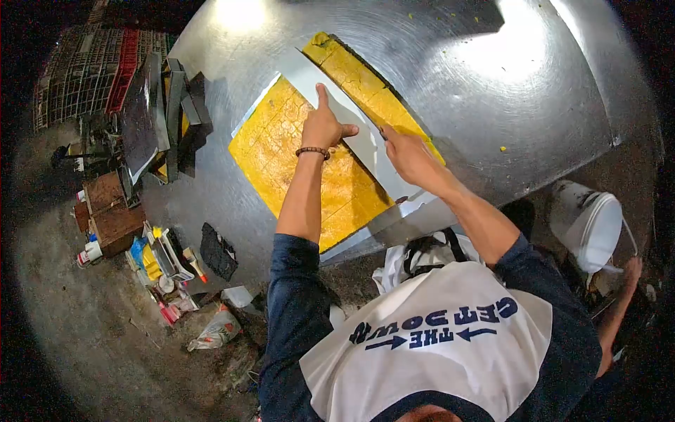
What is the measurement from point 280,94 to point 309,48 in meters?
0.137

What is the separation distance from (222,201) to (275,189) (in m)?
0.293

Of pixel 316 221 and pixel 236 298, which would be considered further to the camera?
pixel 236 298

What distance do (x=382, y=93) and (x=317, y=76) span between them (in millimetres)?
146

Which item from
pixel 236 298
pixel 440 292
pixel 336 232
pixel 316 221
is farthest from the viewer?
pixel 236 298

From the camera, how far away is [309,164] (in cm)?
34.0

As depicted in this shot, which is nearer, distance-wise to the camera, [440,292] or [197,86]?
[440,292]

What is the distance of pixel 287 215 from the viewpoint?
1.097 feet

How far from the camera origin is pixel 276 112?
1.582 feet

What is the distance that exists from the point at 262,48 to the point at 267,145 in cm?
30.1

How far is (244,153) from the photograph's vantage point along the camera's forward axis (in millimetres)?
552

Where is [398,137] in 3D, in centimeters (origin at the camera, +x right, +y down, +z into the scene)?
(9.3, -12.0, 33.4)

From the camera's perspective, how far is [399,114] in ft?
1.325

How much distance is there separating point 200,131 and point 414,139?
2.276ft

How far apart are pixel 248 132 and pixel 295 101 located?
170 mm

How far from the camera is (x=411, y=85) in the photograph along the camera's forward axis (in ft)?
1.299

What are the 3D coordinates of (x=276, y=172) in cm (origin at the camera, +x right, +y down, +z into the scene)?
(-17.3, -9.7, 54.5)

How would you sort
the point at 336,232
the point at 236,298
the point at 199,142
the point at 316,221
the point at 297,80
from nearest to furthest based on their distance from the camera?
the point at 316,221 < the point at 297,80 < the point at 336,232 < the point at 199,142 < the point at 236,298

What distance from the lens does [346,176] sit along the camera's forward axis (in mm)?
486

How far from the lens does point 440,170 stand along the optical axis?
306mm

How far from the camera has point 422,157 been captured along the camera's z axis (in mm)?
312

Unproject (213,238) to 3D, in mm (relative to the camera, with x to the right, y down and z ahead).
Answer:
(-548, 119, 798)

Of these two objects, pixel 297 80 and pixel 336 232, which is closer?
pixel 297 80
